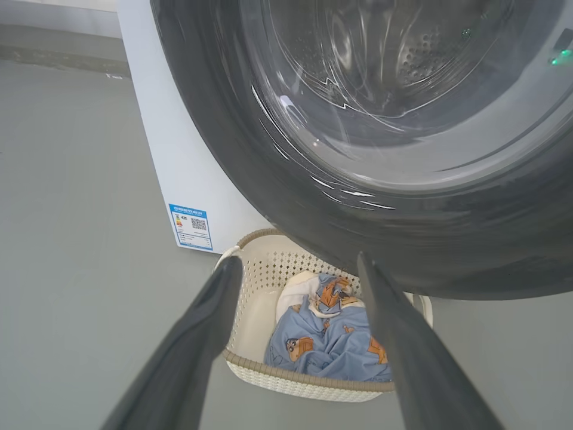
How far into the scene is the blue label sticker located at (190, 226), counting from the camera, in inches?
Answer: 21.0 in
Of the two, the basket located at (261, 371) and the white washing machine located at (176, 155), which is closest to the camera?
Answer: the basket
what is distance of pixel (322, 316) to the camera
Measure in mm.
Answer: 450 mm
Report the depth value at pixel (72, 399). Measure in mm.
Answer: 417 mm
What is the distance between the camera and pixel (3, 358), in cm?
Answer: 44.4 cm
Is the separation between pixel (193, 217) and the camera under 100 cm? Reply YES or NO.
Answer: YES
